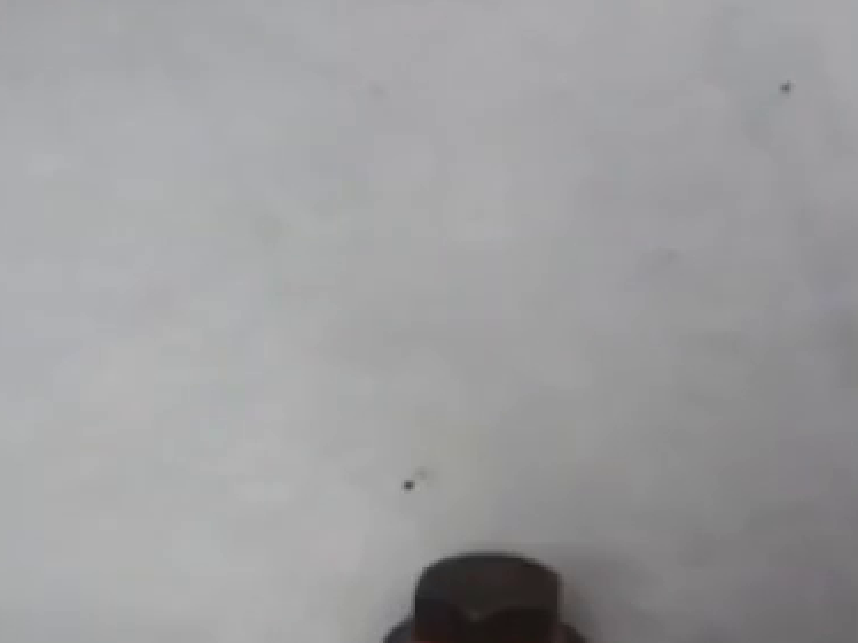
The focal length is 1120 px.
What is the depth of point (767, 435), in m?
0.114
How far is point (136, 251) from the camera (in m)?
0.114
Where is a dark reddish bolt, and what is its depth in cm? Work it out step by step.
Location: (485, 625)
Endpoints: (393, 626), (574, 626)
Apparent span = 574 - 393 = 181 px
Real span ≈ 1.8 cm
Distance from the camera = focal length × real span / apparent span = 1120 × 1.8 / 181 = 11.1 cm
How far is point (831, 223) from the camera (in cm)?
11.0
